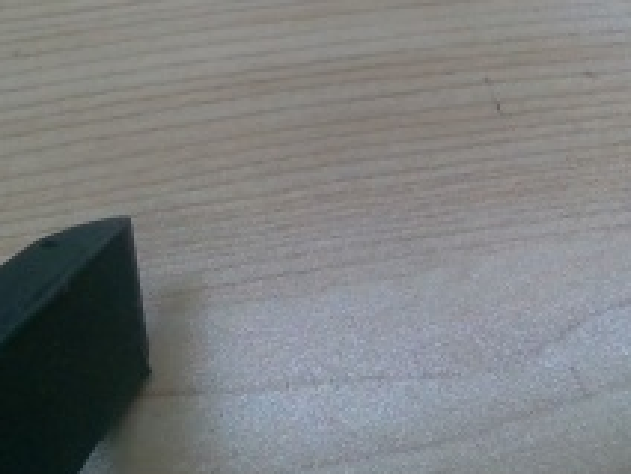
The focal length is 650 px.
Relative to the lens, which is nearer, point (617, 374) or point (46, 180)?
point (617, 374)

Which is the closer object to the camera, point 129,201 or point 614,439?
point 614,439

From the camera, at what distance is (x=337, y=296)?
102 mm

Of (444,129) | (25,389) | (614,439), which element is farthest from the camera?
(444,129)

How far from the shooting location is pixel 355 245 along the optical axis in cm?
10.5

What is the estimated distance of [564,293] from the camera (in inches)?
3.85

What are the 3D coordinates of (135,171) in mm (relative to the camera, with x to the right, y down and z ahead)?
(-31, -11, 115)

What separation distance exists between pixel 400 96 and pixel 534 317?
4.6cm

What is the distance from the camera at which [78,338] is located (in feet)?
0.247

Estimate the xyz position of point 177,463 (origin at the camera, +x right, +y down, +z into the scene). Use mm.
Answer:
(-19, 32, 95)

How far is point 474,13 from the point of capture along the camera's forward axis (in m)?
0.122

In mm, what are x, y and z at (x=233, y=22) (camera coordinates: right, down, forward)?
(-16, -42, 127)

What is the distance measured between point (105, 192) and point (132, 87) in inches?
0.86

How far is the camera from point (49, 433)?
2.79 inches

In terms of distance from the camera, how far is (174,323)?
0.339 feet

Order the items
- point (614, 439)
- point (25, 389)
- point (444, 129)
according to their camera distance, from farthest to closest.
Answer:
point (444, 129)
point (614, 439)
point (25, 389)

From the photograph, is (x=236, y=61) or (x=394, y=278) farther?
(x=236, y=61)

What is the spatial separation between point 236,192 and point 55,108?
1.54 inches

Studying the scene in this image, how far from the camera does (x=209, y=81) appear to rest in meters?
0.122

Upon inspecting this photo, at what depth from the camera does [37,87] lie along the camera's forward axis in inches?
4.92

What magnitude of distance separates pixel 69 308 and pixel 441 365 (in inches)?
2.04

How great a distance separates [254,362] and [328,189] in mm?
31

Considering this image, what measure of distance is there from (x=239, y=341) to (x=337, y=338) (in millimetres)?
15
